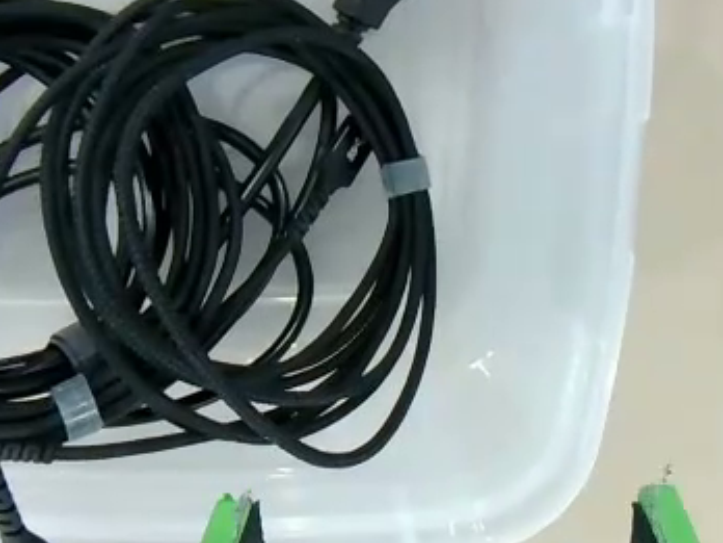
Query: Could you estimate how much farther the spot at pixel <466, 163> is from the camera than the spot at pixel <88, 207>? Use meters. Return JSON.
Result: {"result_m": 0.083}
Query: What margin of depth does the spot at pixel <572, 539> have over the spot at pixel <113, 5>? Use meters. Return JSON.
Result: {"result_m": 0.074}
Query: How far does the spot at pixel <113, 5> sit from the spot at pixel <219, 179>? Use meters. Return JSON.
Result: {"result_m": 0.091}
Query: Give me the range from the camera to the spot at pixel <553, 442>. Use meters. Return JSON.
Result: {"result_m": 0.198}
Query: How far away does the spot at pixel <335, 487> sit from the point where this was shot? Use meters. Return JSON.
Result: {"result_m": 0.312}
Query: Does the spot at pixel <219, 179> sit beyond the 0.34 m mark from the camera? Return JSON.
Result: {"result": false}
